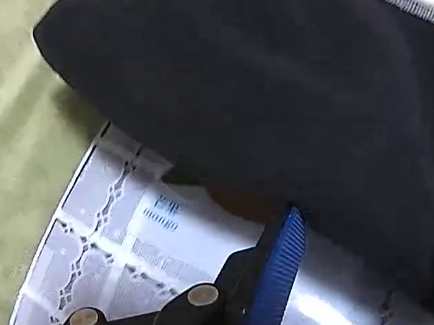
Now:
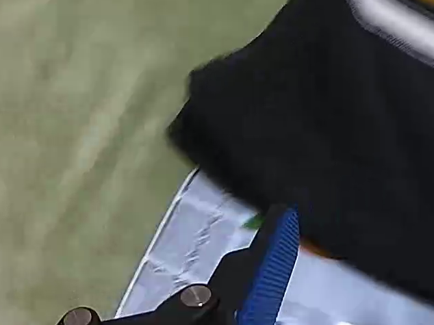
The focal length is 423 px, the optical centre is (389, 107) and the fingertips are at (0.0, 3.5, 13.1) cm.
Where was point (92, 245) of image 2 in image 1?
[3, 199]
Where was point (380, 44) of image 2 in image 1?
out of view
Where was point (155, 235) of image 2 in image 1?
[66, 188]
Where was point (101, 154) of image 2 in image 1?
[21, 95]
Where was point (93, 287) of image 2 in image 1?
[0, 246]
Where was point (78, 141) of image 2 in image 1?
[2, 81]
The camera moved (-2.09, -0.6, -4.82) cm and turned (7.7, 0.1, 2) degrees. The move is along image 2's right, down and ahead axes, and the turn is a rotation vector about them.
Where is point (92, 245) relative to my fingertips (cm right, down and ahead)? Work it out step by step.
In image 1: (3, 199)
Lens distortion: too large to triangulate
Estimated depth ≈ 16.8 cm
Right of the camera ≈ -15.1 cm
Down from the camera ≈ 7.0 cm
From the fingertips = (right, down, depth) - fingertips = (-15.1, 7.0, 16.8) - (0.0, 3.5, 13.1) = (-15.1, 3.5, 3.7) cm
Would closing now pinch that exact spot? no
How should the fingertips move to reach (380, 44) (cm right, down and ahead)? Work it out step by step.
In image 1: out of view, so can't triangulate
Estimated depth ≈ 29.8 cm
Right of the camera = (x - centre x) · depth / focal length = (380 - 389) · 29.8 / 423 = -0.6 cm
Down from the camera = (y - centre y) · depth / focal length = (44 - 107) · 29.8 / 423 = -4.4 cm
From the fingertips = (right, down, depth) - fingertips = (-0.6, -4.4, 29.8) - (0.0, 3.5, 13.1) = (-0.6, -7.9, 16.7) cm
Would closing now pinch that exact spot? no
